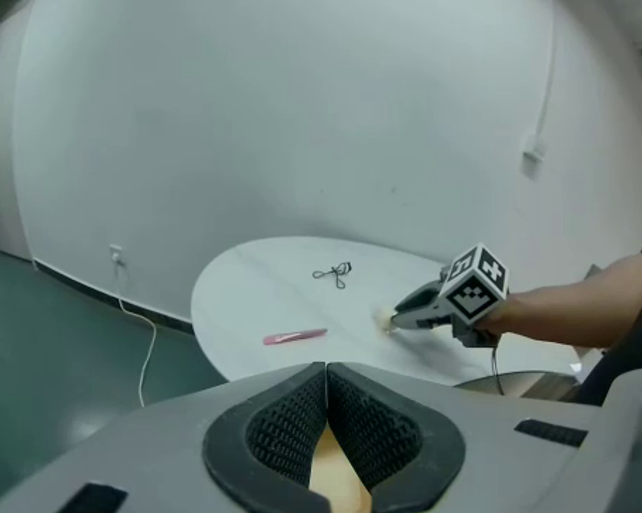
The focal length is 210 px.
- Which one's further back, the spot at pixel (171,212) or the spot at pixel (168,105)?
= spot at pixel (171,212)
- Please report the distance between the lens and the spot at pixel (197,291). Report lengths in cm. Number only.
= 36.6
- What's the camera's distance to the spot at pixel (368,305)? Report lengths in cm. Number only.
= 46.5
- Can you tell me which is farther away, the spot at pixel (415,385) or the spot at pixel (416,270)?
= spot at pixel (416,270)
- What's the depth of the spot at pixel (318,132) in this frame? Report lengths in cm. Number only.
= 65.5
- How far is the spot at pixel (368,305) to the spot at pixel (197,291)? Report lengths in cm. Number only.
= 35.5
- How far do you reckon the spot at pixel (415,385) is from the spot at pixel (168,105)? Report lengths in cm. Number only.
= 101.7
